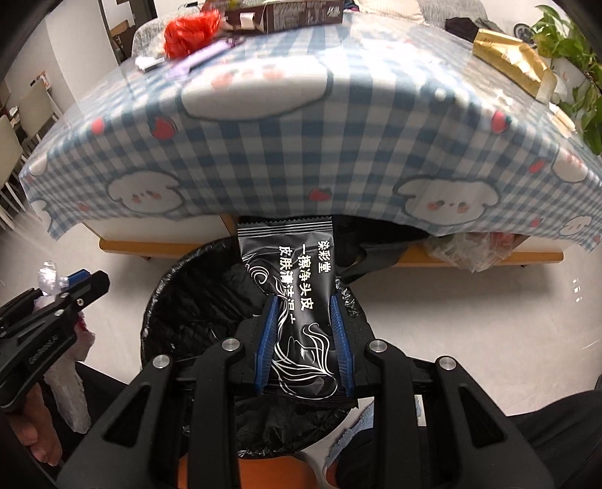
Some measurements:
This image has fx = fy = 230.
By my estimate, the surface at 476,284 is 506 millimeters from the camera.
The depth of the black sachet @ 297,285 is 132 millimeters.
The black sachet @ 297,285 and the surface at 426,271 sit about 504 millimeters from each other.
The difference in camera distance, the surface at 426,271 minus the surface at 208,253, is 242 millimeters.
Seen from the camera, the surface at 477,289 lies at a depth of 498 millimeters.
